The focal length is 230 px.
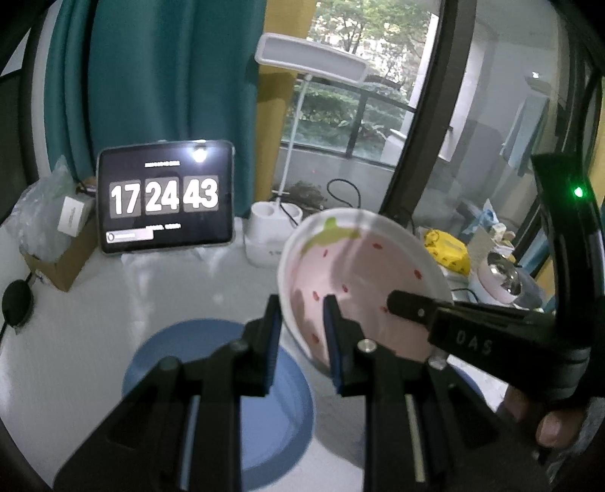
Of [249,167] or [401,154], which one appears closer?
[249,167]

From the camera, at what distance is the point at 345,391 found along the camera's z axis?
65 mm

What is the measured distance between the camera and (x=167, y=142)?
30.9 centimetres

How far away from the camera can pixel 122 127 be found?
284 mm

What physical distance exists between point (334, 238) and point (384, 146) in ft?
1.580

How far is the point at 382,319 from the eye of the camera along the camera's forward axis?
163mm

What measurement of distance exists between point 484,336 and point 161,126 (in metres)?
0.463

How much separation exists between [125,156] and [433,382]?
17.16 inches

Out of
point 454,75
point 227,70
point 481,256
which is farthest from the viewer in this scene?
point 481,256

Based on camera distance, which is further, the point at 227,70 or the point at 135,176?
the point at 135,176

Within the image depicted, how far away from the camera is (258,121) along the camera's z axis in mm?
332

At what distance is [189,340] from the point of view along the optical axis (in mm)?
226

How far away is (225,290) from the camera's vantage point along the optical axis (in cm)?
32.8

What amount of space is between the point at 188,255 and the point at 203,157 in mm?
165

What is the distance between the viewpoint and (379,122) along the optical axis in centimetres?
48.3

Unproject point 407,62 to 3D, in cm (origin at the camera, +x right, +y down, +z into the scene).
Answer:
(25.0, -42.4, 37.4)

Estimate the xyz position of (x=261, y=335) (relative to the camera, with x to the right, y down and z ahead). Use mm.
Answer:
(-15, 35, 83)

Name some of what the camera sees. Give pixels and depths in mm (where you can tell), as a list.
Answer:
- cardboard box (61, 265)
- pink strawberry-pattern bowl (359, 276): 176 mm
- tablet (164, 197): 324 mm
- blue plate (195, 340): 229 mm
